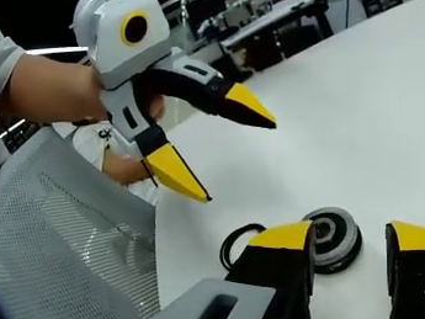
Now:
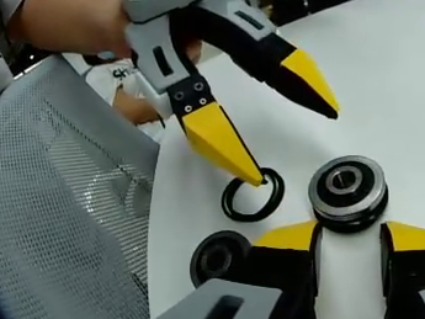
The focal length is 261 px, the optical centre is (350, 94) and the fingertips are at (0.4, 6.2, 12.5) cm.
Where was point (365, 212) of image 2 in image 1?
[342, 255]
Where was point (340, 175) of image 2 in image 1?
[317, 226]
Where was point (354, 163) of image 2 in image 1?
[328, 214]
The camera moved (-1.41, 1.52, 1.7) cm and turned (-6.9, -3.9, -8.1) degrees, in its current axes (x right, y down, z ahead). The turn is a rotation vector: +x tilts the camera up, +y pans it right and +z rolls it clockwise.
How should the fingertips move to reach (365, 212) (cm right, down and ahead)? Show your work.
Match in image 1: (342, 255)
Lens distortion: too large to triangulate
Estimated depth ≈ 11.8 cm
Right of the camera ≈ 0.8 cm
Down from the camera ≈ 5.8 cm
Offset = (right, down, depth) - fingertips = (0.8, 5.8, 11.8) - (0.4, 6.2, 12.5) = (0.4, -0.4, -0.7) cm
Would the fingertips close on that exact spot? yes
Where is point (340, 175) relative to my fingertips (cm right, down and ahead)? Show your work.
Match in image 1: (317, 226)
Lens distortion: too large to triangulate
Estimated depth ≈ 13.5 cm
Right of the camera = (x - centre x) * depth / focal length = (340 - 350) * 13.5 / 261 = -0.5 cm
Down from the camera = (y - centre y) * depth / focal length = (175 - 94) * 13.5 / 261 = 4.2 cm
Offset = (right, down, depth) - fingertips = (-0.5, 4.2, 13.5) - (0.4, 6.2, 12.5) = (-0.9, -2.0, 1.0) cm
Would the fingertips close on that exact spot? no
